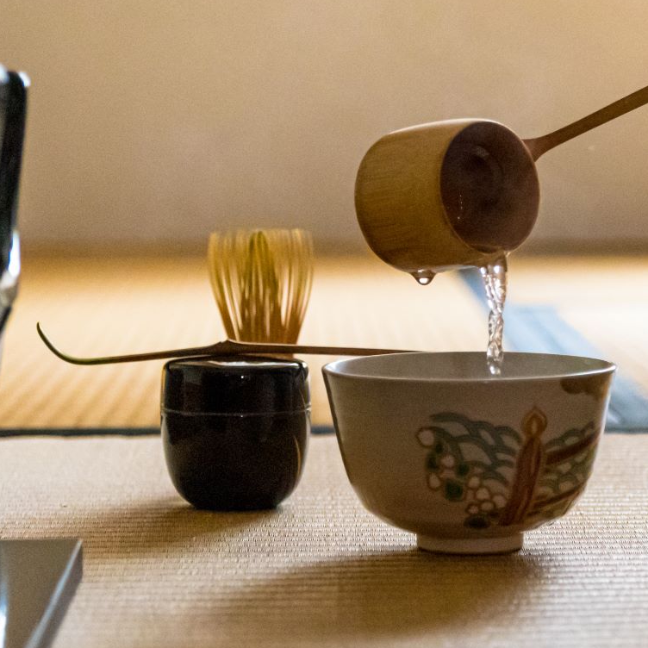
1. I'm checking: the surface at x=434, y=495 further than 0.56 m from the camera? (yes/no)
yes
